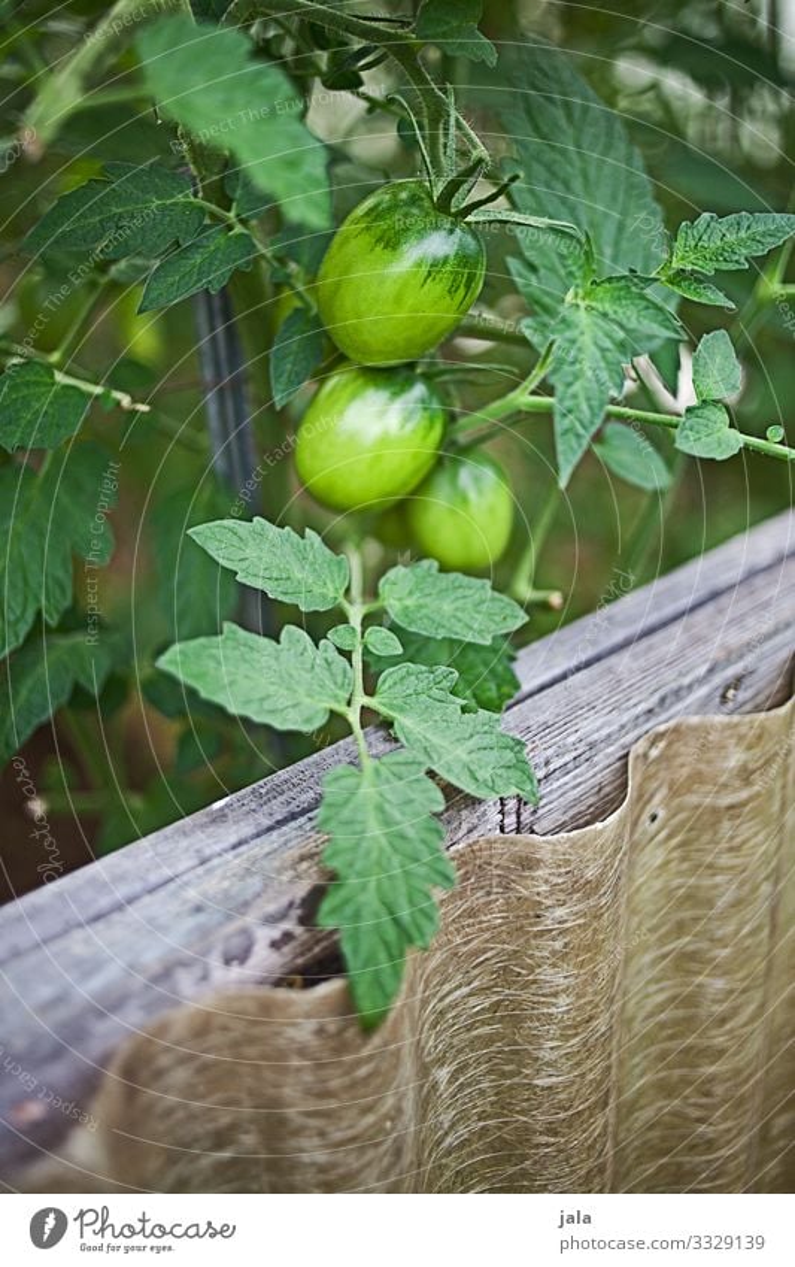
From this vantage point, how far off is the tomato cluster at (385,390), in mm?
approx. 502mm
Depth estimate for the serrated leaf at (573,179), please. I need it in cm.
approx. 52.8cm
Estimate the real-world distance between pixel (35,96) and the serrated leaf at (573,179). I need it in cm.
approx. 16.8cm
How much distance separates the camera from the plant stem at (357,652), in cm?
approx. 48.4cm
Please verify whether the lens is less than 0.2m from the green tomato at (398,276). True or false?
false
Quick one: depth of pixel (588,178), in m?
approx. 0.531m
